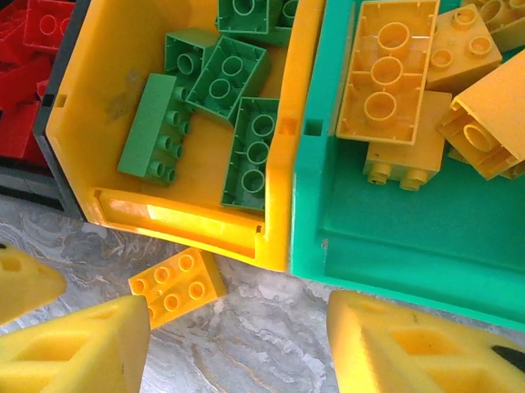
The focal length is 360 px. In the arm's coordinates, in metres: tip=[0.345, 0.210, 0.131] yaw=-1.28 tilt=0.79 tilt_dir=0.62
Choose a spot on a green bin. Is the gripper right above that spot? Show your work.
Green bin: at (306, 185)
Where the gripper would land: (301, 296)
Gap right in the image ≈ 0.016 m
Gap up in the image ≈ 0.041 m
Image right, in the arm's axes = (cos(yaw), sin(yaw)) = (cos(-1.28), sin(-1.28)) = (0.287, -0.958)
Image up, in the arm's axes = (-sin(yaw), cos(yaw)) = (0.958, 0.287)
Move = gap right · image right + gap up · image up = 0.016 · (0.287, -0.958) + 0.041 · (0.958, 0.287) = (0.044, -0.004) m
Goal = tip + move = (0.345, 0.210) + (0.044, -0.004) = (0.389, 0.206) m
Length of the move = √(0.044² + (-0.004)²) = 0.044 m
Lined up (within 0.02 m)? 0.044 ≥ 0.02, so no
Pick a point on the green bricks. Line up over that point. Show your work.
Green bricks: at (224, 75)
Where the gripper would land: (301, 296)
Gap right in the image ≈ -0.033 m
Gap up in the image ≈ 0.129 m
Image right, in the arm's axes = (cos(yaw), sin(yaw)) = (cos(-1.28), sin(-1.28)) = (0.287, -0.958)
Image up, in the arm's axes = (-sin(yaw), cos(yaw)) = (0.958, 0.287)
Move = gap right · image right + gap up · image up = -0.033 · (0.287, -0.958) + 0.129 · (0.958, 0.287) = (0.114, 0.069) m
Goal = tip + move = (0.345, 0.210) + (0.114, 0.069) = (0.459, 0.279) m
Length of the move = √(0.114² + 0.069²) = 0.133 m
Lined up to begin with (within 0.02 m)? 0.133 ≥ 0.02, so no
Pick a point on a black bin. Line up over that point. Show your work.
Black bin: at (10, 181)
Where the gripper would land: (301, 296)
Gap right in the image ≈ -0.173 m
Gap up in the image ≈ 0.073 m
Image right, in the arm's axes = (cos(yaw), sin(yaw)) = (cos(-1.28), sin(-1.28)) = (0.287, -0.958)
Image up, in the arm's axes = (-sin(yaw), cos(yaw)) = (0.958, 0.287)
Move = gap right · image right + gap up · image up = -0.173 · (0.287, -0.958) + 0.073 · (0.958, 0.287) = (0.020, 0.187) m
Goal = tip + move = (0.345, 0.210) + (0.020, 0.187) = (0.365, 0.397) m
Length of the move = √(0.020² + 0.187²) = 0.188 m
Lined up to begin with (within 0.02 m)? 0.188 ≥ 0.02, so no
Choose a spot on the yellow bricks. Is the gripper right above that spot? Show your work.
Yellow bricks: at (393, 57)
Where the gripper would land: (301, 296)
Gap right in the image ≈ 0.055 m
Gap up in the image ≈ 0.097 m
Image right, in the arm's axes = (cos(yaw), sin(yaw)) = (cos(-1.28), sin(-1.28)) = (0.287, -0.958)
Image up, in the arm's axes = (-sin(yaw), cos(yaw)) = (0.958, 0.287)
Move = gap right · image right + gap up · image up = 0.055 · (0.287, -0.958) + 0.097 · (0.958, 0.287) = (0.109, -0.025) m
Goal = tip + move = (0.345, 0.210) + (0.109, -0.025) = (0.454, 0.185) m
Length of the move = √(0.109² + (-0.025)²) = 0.112 m
Lined up (within 0.02 m)? 0.112 ≥ 0.02, so no
